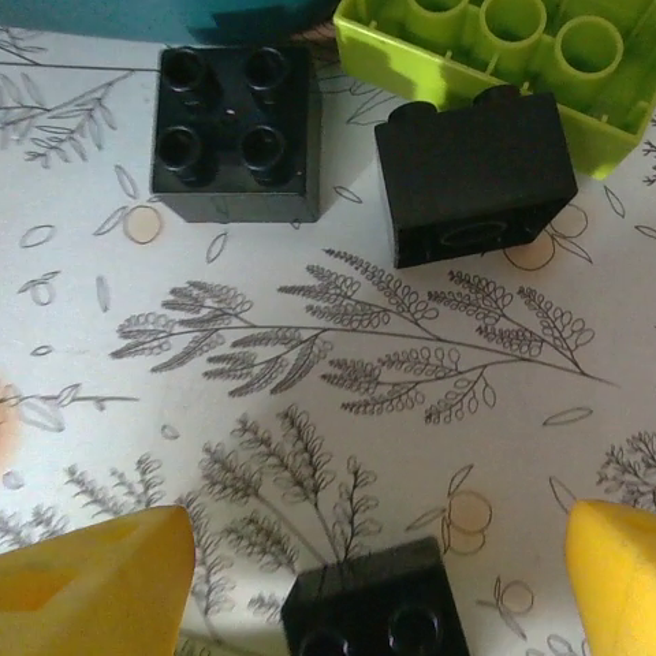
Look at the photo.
Which direction, right or left as seen in the image, should the upturned lime brick at column 533, row 62 be nudged to get it closer to the square black brick at column 234, row 130?
left

From which side should air be blown at the upturned lime brick at column 533, row 62 to move it away from the photo's middle, left or right?
left

